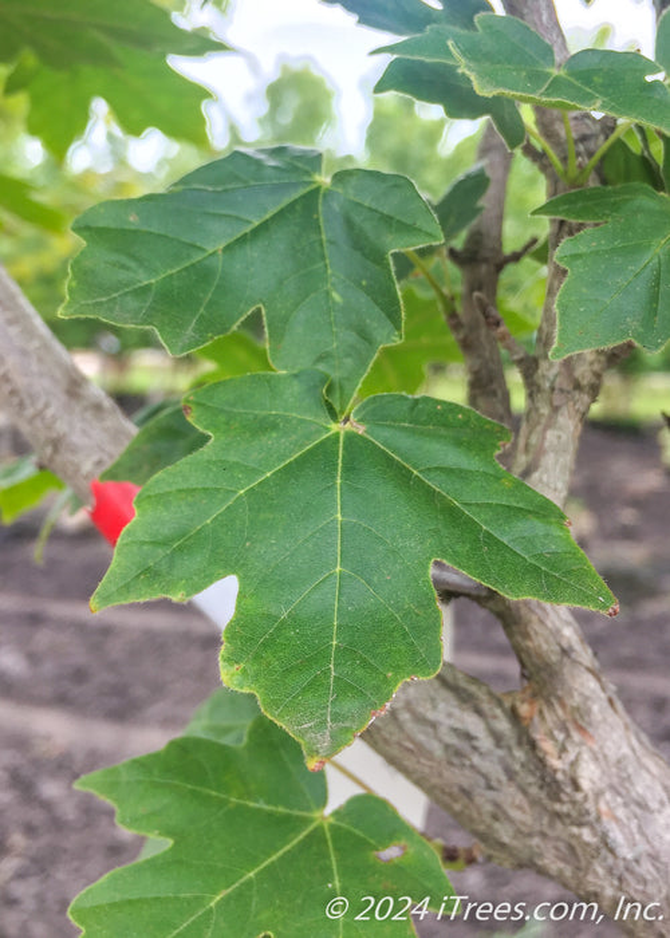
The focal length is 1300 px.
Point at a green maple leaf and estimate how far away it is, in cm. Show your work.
Location: (337, 540)
Edges: (119, 544), (570, 540)
Size in the image = √((570 - 119)² + (544 - 540)²) = 451 px
True size ≈ 10.3 cm
Depth = focal length · true size / size in the image = 1300 · 10.3 / 451 = 29.7 cm
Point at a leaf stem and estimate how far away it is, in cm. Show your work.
Location: (571, 148)
Edges: (566, 111), (574, 178)
Size in the image = √((574 - 566)² + (178 - 111)²) = 67 px
True size ≈ 1.7 cm
Depth = focal length · true size / size in the image = 1300 · 1.7 / 67 = 33.0 cm
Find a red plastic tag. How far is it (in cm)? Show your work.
Location: (113, 507)
Edges: (110, 543), (115, 483)
Size in the image = √((115 - 110)² + (543 - 483)²) = 60 px
True size ≈ 1.7 cm
Depth = focal length · true size / size in the image = 1300 · 1.7 / 60 = 36.8 cm
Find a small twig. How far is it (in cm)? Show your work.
Location: (505, 337)
Edges: (475, 294), (531, 377)
Size in the image = √((531 - 475)² + (377 - 294)²) = 100 px
True size ≈ 2.6 cm
Depth = focal length · true size / size in the image = 1300 · 2.6 / 100 = 33.8 cm
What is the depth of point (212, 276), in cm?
31.4
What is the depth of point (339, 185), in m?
0.324
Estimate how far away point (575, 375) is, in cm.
33.4
